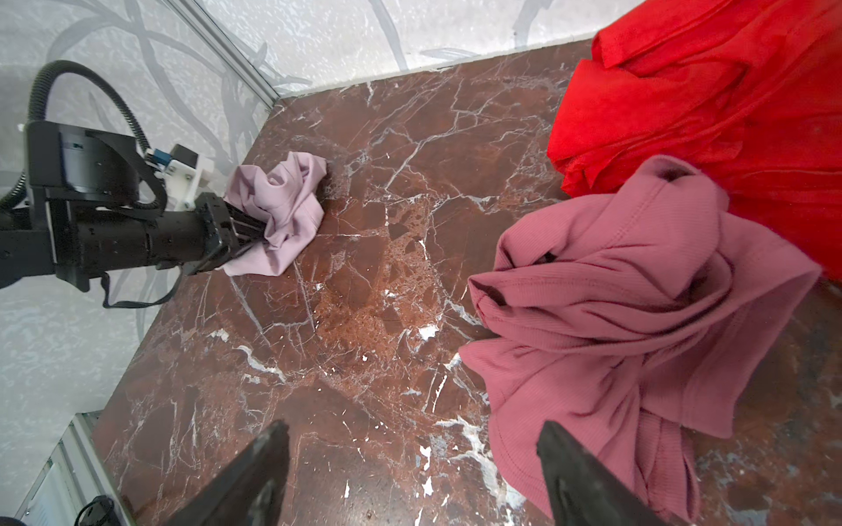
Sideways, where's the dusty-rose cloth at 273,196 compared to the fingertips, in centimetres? It's 19.3 centimetres left.
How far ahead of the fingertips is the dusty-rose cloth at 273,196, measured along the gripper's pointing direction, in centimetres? About 36.7 centimetres, forward only.
